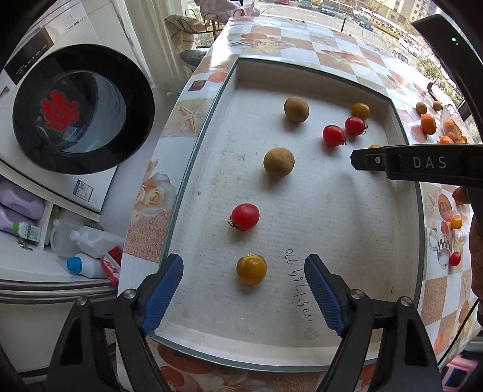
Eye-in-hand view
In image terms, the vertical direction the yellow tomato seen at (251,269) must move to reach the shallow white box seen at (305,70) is up.
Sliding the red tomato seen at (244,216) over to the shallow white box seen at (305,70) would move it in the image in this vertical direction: up.
